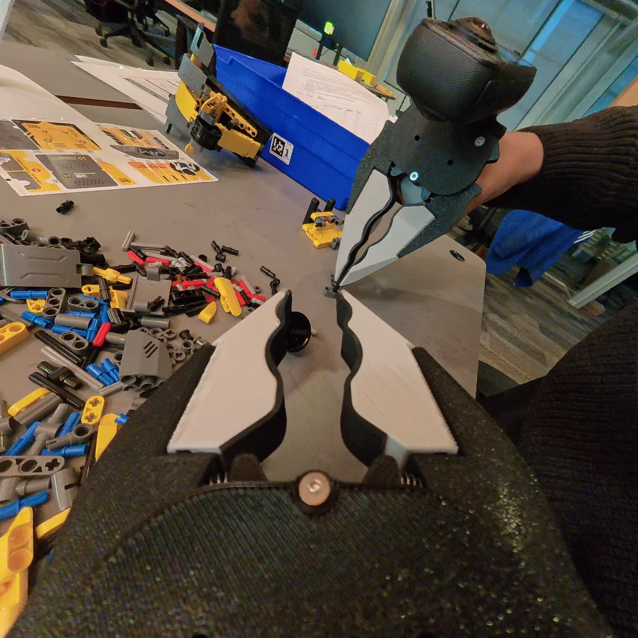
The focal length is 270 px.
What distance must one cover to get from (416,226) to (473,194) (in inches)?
1.66

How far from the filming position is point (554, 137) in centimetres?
22.8

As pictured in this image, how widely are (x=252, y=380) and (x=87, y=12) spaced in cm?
547.5

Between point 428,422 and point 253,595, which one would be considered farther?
point 428,422

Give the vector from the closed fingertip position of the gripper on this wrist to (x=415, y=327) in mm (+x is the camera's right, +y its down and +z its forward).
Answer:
(111, 24, 154)

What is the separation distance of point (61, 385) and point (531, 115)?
672.0 centimetres

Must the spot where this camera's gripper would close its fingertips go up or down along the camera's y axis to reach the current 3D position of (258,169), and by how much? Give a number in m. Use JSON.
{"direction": "up", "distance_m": 0.221}

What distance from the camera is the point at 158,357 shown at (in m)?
0.16

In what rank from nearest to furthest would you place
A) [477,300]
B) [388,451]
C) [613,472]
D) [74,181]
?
1. [388,451]
2. [613,472]
3. [74,181]
4. [477,300]

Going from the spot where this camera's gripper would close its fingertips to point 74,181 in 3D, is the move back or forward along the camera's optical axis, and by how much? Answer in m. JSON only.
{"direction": "forward", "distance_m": 0.091}

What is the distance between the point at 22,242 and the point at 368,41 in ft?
20.69

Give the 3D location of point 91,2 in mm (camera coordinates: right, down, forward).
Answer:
(-2402, -3343, 2827)

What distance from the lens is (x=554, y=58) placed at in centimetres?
408.1

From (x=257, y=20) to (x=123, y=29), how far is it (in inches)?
97.27

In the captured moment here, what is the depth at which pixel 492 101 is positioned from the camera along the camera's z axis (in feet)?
0.43

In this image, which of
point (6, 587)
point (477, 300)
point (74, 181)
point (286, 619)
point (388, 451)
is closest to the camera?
point (286, 619)

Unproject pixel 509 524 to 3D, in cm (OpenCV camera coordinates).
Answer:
(3.6, 3.9, 5.1)

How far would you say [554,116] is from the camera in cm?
431.4

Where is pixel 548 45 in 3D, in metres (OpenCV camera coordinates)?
(3.477, -4.136, 4.050)

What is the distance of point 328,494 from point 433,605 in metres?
0.02

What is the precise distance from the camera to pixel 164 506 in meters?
0.05

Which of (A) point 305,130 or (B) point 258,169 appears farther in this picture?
(B) point 258,169

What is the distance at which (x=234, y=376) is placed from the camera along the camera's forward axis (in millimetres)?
82

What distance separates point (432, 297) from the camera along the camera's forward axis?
0.37 metres

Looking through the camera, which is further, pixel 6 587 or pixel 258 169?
pixel 258 169

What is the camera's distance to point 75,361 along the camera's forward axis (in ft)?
0.48

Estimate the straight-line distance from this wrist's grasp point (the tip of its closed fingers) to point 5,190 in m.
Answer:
0.27
